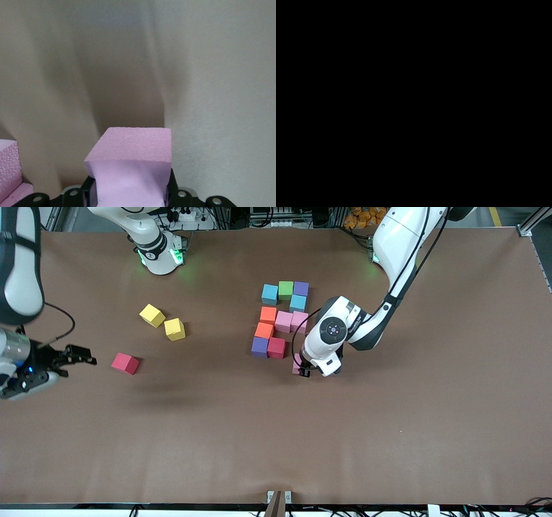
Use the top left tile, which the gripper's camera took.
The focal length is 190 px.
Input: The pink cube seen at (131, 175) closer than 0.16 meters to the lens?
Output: yes
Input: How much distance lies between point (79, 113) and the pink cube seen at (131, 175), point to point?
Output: 0.108 meters
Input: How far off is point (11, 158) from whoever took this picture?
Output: 0.222 meters
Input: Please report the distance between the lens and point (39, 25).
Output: 0.190 meters
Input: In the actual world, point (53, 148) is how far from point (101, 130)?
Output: 0.066 meters
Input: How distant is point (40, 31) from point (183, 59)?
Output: 0.142 meters
